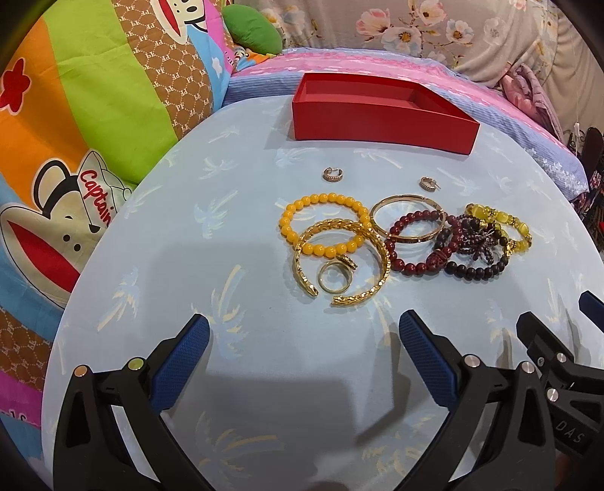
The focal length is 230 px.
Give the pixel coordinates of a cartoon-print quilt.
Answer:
[76, 113]

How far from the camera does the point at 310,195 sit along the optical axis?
18.3 cm

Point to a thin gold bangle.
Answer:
(404, 202)

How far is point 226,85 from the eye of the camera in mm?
424

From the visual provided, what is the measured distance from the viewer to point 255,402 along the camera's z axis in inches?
3.77

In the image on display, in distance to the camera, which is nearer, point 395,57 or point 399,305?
point 399,305

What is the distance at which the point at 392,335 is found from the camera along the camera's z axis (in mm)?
114

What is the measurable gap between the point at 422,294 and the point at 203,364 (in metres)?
0.14

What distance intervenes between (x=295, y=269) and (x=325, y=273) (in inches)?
0.75

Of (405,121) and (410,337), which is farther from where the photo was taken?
(405,121)

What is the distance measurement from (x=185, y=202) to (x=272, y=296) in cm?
13.0

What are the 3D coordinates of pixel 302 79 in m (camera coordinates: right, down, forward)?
(0.000, -0.278, 0.319)

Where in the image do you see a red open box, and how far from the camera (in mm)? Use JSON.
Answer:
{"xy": [381, 121], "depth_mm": 226}

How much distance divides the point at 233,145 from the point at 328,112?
121 mm

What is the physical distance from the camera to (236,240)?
162 mm

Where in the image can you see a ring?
(334,281)

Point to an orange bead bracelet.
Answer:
[325, 200]

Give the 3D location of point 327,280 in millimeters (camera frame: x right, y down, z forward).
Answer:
(16, 21, 139)

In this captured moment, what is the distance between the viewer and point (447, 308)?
12.0 cm

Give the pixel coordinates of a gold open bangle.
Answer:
(379,249)

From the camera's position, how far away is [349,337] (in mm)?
116

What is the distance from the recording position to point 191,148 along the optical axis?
27.0cm

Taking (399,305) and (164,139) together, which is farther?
(164,139)
